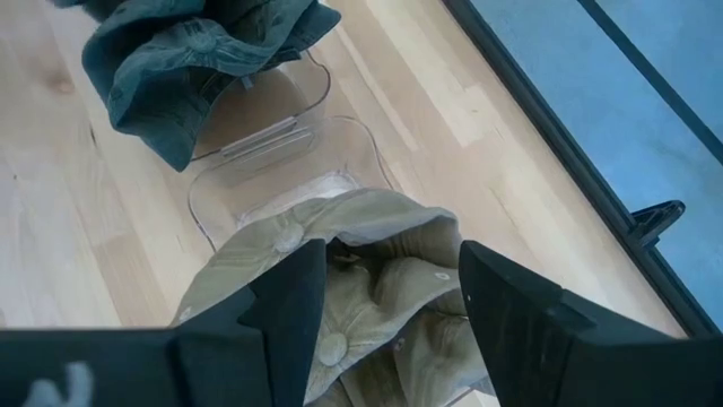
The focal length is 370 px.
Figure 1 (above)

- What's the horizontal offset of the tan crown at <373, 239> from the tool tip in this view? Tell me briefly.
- Roughly 0.005 m left for the tan crown at <373, 239>.
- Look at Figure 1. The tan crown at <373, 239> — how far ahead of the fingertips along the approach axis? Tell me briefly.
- Something like 0.098 m.
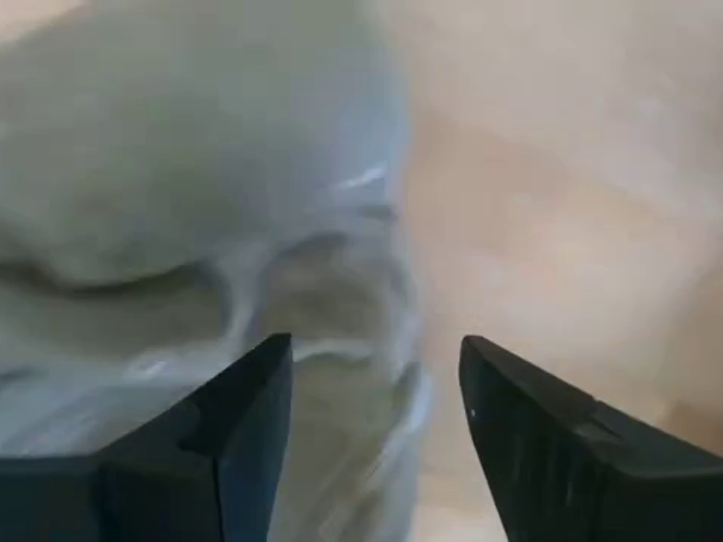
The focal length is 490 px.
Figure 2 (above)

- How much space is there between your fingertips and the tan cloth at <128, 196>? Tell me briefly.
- Close to 0.068 m.
